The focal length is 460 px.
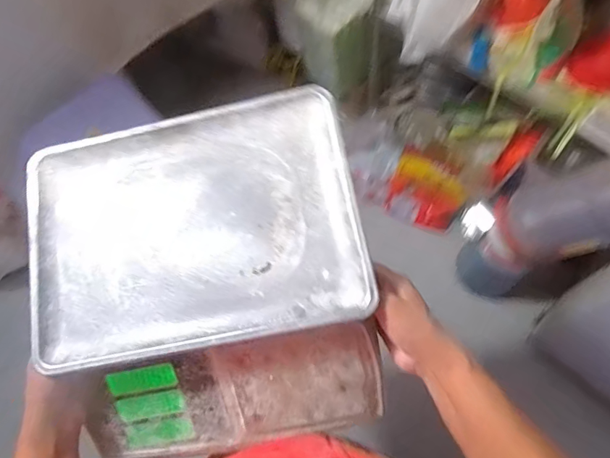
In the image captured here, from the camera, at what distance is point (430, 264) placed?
4.737 ft

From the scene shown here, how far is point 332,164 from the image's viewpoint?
0.457 meters

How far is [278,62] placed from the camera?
1.545 meters

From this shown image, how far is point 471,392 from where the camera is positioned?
0.402 meters

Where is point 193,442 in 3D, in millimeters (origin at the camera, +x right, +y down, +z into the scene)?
(-118, 225, 476)

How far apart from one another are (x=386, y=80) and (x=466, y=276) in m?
0.633

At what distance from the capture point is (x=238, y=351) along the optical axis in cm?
44.8

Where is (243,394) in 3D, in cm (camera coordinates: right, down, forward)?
(-6.2, 16.7, 45.8)

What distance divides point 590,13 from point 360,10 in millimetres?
495

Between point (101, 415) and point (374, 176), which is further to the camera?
point (374, 176)

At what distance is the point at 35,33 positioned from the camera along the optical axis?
1.423 meters

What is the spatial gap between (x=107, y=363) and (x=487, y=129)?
112.0 centimetres

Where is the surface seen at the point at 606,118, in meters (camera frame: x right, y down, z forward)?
(0.601, -0.221, 0.960)

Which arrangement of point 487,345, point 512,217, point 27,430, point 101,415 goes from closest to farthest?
point 27,430 < point 101,415 < point 512,217 < point 487,345

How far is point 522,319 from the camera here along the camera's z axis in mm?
1262

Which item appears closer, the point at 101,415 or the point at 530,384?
the point at 101,415

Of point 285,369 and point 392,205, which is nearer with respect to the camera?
point 285,369

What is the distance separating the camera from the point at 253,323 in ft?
1.410

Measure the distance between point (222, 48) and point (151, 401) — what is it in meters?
1.394

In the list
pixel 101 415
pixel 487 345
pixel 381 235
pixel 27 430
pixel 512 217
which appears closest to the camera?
pixel 27 430

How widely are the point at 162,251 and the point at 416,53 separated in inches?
30.84

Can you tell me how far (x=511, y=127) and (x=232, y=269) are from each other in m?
1.027

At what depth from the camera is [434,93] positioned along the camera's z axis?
1.447 meters
